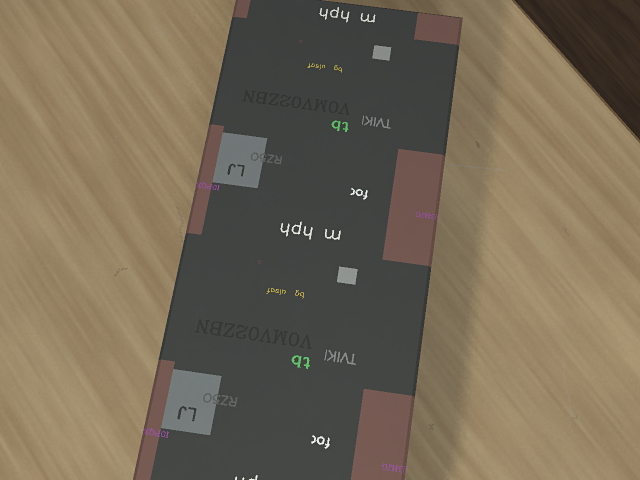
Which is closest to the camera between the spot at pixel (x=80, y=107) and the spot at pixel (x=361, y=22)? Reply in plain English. Of the spot at pixel (x=80, y=107) and the spot at pixel (x=361, y=22), the shallower in depth is the spot at pixel (x=361, y=22).
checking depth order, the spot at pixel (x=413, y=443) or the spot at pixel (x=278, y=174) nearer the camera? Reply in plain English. The nearer to the camera, of the spot at pixel (x=413, y=443) and the spot at pixel (x=278, y=174), is the spot at pixel (x=278, y=174).
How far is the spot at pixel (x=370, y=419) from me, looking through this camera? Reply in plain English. From where the picture was taken, the spot at pixel (x=370, y=419) is about 29.8 cm away.
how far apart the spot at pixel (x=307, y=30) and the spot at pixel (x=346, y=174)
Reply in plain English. The estimated distance from the spot at pixel (x=346, y=174) to the spot at pixel (x=307, y=30) is 4.5 cm.
